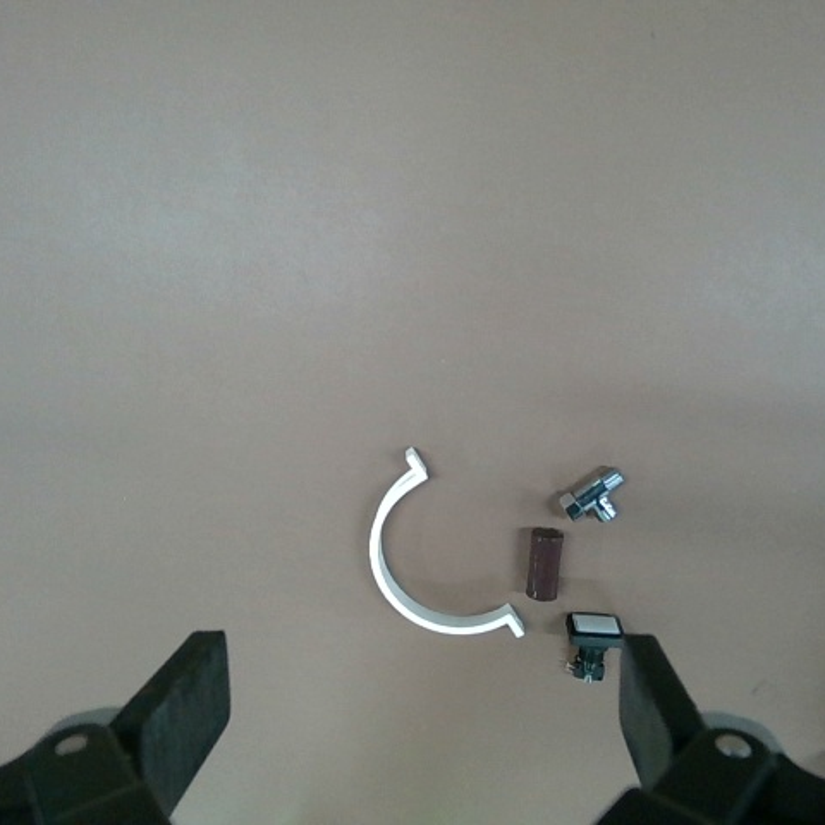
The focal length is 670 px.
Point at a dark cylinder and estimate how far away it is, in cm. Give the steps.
Position in the image: (547, 542)
Edges: (542, 600), (547, 528)
Apparent span = √((547 - 542)² + (600 - 528)²) = 72 px
Physical span ≈ 6.5 cm
Depth = focal length · physical span / apparent span = 670 · 6.5 / 72 = 60.5 cm
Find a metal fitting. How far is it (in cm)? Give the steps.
Position in the image: (592, 497)
Edges: (571, 517), (621, 484)
Apparent span = √((621 - 571)² + (517 - 484)²) = 60 px
Physical span ≈ 5.3 cm
Depth = focal length · physical span / apparent span = 670 · 5.3 / 60 = 59.2 cm
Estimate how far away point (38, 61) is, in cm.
54.1
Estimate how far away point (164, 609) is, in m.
0.623
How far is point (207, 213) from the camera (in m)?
0.563
